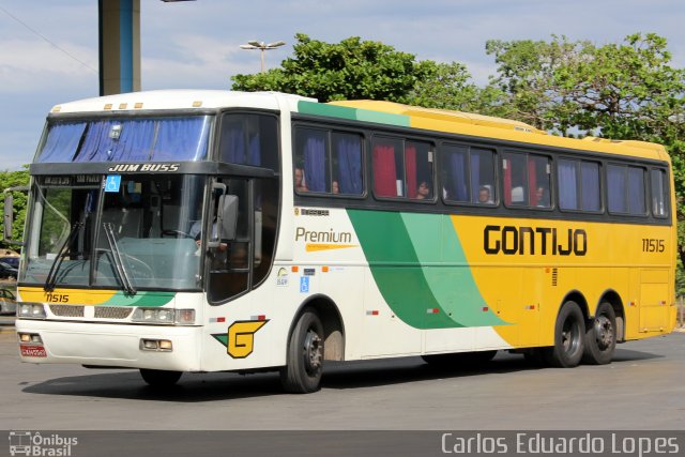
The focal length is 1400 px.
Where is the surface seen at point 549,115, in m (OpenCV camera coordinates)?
(6.40, -3.51, 43.22)

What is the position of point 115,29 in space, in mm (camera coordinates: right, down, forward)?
(-5266, -4609, 32375)

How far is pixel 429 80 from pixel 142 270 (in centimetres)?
3853

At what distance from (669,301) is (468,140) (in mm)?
6800

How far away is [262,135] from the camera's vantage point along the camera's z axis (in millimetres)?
15781

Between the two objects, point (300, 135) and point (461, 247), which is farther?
point (461, 247)

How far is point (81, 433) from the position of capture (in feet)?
38.8

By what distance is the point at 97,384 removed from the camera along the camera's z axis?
57.5ft

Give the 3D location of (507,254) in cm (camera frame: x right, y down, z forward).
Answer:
(240, 37, 2031)

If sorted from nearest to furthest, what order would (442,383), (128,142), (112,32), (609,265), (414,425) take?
(414,425)
(128,142)
(442,383)
(609,265)
(112,32)

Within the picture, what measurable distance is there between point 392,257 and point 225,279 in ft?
11.2

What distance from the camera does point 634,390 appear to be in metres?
17.1

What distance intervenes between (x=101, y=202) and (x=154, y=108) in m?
1.20

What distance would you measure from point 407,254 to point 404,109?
1961 mm

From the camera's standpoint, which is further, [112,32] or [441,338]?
[112,32]

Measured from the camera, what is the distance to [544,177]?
69.8 ft

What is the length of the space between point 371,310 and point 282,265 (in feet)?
6.39

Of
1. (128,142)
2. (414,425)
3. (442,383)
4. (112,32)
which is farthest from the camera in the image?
(112,32)

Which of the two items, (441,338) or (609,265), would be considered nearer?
(441,338)

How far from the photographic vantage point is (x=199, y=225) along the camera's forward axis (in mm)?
14766

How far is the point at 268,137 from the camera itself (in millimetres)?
15844

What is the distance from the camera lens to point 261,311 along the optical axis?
1554 centimetres

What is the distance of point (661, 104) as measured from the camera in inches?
1655
